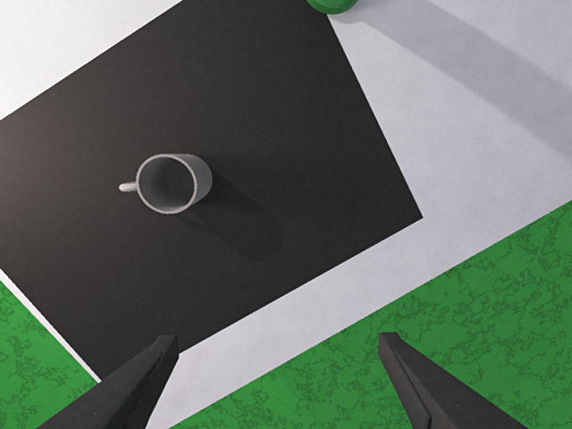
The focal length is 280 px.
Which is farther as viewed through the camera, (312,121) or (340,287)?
(340,287)

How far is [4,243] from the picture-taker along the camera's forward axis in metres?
0.423

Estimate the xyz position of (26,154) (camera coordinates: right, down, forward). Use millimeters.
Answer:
(-374, -87, 397)

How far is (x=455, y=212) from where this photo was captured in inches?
17.64

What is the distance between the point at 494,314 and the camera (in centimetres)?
137.0

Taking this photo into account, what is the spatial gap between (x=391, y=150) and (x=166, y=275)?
40.7 centimetres

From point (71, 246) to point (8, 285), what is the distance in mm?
125

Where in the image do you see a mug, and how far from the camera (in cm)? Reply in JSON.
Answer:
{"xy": [171, 182], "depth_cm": 41.1}

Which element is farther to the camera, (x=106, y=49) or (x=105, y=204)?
(x=105, y=204)

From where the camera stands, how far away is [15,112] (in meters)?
0.384

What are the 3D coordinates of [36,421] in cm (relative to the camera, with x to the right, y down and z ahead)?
(-124.6, 103.2, 137.2)

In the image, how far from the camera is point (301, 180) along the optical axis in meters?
0.424

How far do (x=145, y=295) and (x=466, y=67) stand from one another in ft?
1.988

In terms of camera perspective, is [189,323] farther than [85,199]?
Yes

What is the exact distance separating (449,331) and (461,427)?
1611 mm

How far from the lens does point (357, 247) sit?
0.452 metres

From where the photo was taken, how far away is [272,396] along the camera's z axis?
1.409 m

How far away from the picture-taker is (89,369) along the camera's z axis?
18.77 inches
